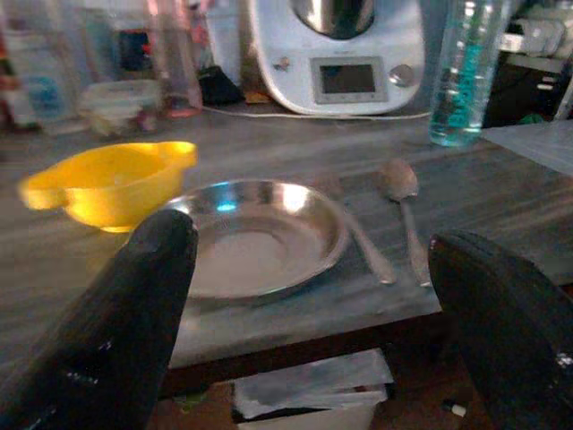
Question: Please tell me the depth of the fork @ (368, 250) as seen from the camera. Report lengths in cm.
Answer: 29.4 centimeters

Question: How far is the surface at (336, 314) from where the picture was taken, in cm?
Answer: 24.0 centimeters

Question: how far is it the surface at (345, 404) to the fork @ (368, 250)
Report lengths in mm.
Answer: 523 millimeters

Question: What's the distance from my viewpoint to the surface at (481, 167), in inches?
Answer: 17.3 inches

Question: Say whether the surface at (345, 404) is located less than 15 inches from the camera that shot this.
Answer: No

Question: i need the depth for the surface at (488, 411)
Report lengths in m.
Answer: 0.075 meters

